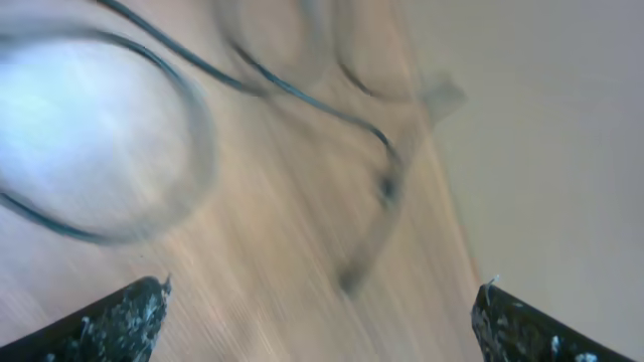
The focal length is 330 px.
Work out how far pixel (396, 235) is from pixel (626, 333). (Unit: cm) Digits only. 32.8
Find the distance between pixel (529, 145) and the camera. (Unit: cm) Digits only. 39.9
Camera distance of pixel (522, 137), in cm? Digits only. 40.0
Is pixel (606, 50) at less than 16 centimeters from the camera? no
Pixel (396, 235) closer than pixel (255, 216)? no
